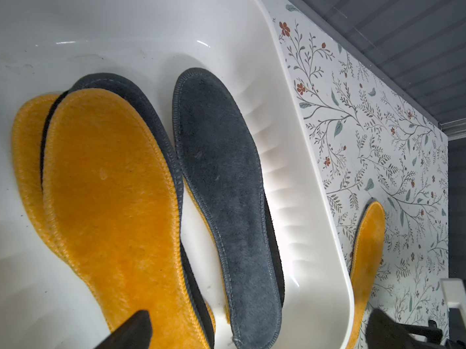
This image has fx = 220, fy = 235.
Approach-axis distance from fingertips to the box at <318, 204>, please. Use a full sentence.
In the pointing direction, the distance still to close between the jaws and the box at <318, 204> is 0.136 metres.
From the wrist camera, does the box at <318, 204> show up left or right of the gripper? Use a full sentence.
To reach the box at <318, 204>, the hand has to go right.
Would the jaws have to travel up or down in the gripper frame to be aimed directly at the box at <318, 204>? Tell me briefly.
It's down in the gripper's frame.
